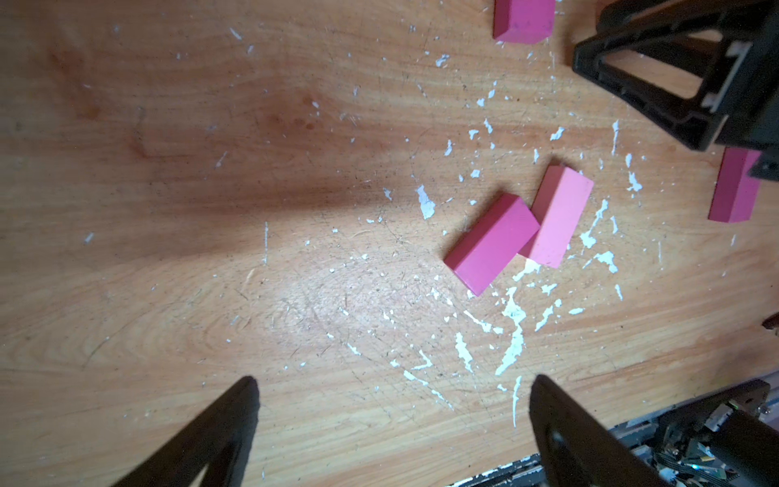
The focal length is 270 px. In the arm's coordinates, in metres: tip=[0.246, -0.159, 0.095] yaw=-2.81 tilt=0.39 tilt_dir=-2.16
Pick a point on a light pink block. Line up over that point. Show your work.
Light pink block: at (558, 216)
Going straight down, the gripper lands at: (354, 294)
Error right in the image ≈ 0.133 m
Error up in the image ≈ 0.041 m
Image right, in the arm's axes = (cos(yaw), sin(yaw)) = (cos(-2.81), sin(-2.81)) = (-0.946, -0.326)
Image up, in the arm's axes = (-sin(yaw), cos(yaw)) = (0.326, -0.946)
Move = error right × image right + error up × image up = 0.133 × (-0.946, -0.326) + 0.041 × (0.326, -0.946) = (-0.112, -0.082) m
Goal = tip + move = (0.246, -0.159) + (-0.112, -0.082) = (0.134, -0.241) m
Distance to move = √((-0.112)² + (-0.082)²) = 0.139 m
Lined up before the move (within 0.02 m)? 0.139 ≥ 0.02, so no
